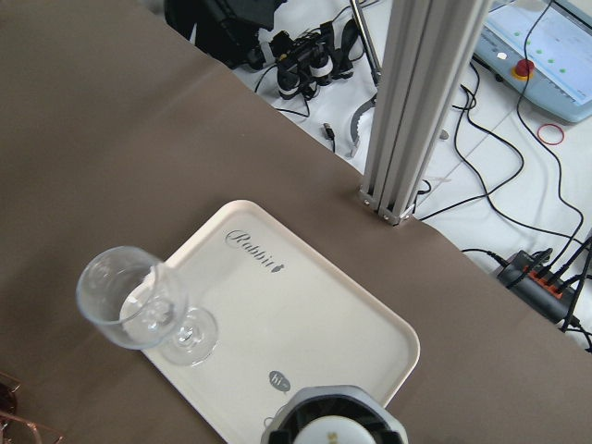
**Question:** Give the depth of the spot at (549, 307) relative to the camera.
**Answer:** 56.6cm

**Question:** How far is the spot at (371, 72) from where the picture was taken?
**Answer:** 78.8cm

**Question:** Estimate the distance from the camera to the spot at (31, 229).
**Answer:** 58.6cm

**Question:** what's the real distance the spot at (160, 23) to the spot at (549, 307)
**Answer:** 76.1cm

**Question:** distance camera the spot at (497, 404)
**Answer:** 45.5cm

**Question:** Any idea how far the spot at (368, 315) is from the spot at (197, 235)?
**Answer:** 23.8cm

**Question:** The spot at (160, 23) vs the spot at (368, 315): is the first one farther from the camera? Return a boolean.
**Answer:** true

